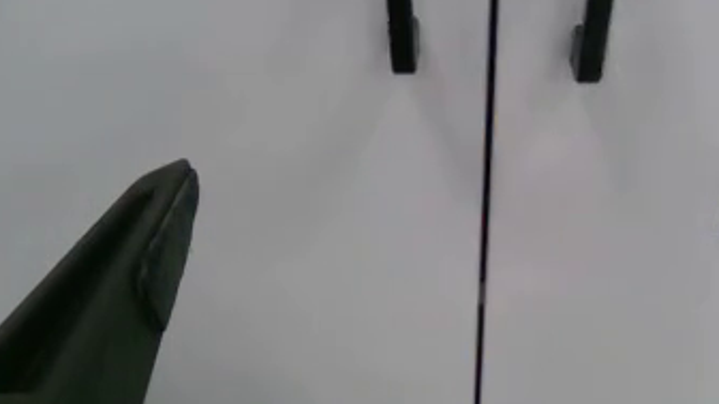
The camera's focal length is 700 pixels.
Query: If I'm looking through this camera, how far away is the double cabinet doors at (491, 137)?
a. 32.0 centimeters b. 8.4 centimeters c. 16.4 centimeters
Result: a
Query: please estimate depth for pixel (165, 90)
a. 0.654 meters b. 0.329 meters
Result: b
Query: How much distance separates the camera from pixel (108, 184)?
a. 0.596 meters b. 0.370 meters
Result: b
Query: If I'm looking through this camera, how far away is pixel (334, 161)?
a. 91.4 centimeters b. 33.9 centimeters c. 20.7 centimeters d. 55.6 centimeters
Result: b
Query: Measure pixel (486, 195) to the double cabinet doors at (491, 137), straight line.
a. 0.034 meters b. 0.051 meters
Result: a
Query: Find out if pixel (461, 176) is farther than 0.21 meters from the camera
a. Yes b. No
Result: a
